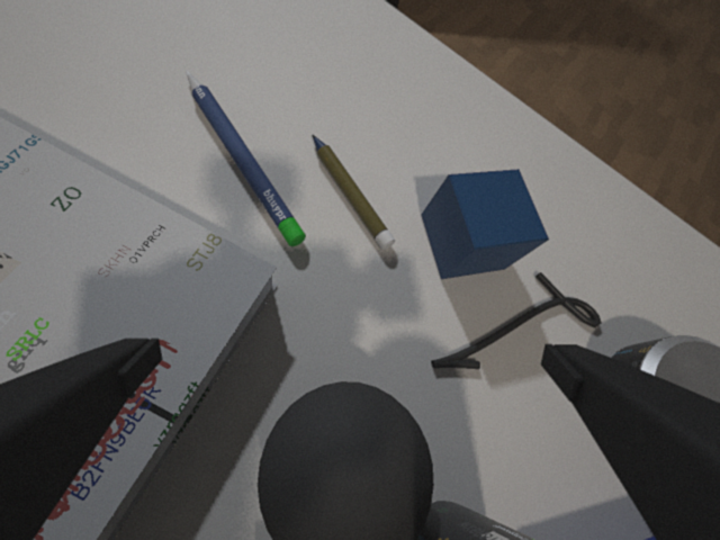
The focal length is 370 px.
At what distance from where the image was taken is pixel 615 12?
2.059 m

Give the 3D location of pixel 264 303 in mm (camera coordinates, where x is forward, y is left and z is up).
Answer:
(196, 50, -17)

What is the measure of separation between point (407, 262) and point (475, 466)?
11.3 centimetres

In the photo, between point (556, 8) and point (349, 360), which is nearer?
point (349, 360)

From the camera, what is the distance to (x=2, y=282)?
151 millimetres

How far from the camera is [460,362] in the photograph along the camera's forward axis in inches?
7.90

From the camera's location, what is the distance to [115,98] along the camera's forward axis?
8.84 inches

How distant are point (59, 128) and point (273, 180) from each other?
121 mm

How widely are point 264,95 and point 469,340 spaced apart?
0.204 m

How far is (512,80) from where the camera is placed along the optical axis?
1672 millimetres

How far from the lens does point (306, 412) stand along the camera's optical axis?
5.21 inches

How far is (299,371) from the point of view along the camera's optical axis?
187mm

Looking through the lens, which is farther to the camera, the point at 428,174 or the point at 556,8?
the point at 556,8

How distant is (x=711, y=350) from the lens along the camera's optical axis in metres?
0.199

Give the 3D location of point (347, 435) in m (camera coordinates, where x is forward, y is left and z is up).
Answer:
(0.122, 0.004, -0.054)

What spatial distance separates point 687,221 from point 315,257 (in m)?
1.952
